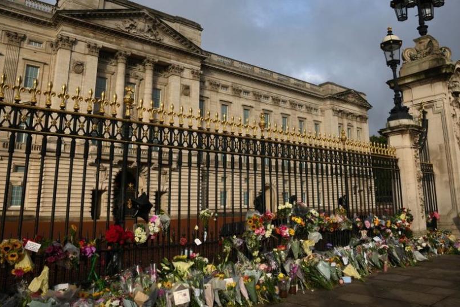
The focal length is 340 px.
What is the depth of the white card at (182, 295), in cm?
387.5
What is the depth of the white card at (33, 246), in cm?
370.5
